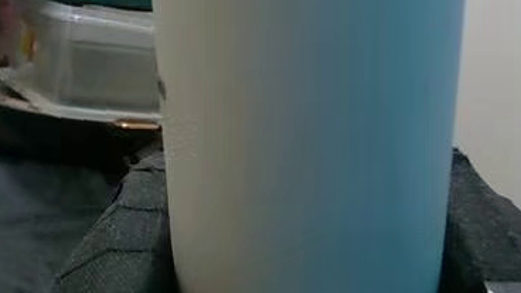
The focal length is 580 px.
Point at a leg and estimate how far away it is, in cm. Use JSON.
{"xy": [306, 78], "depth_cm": 5.3}
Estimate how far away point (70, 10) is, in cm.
75.7
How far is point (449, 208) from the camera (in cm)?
7.1
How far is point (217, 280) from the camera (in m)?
0.062
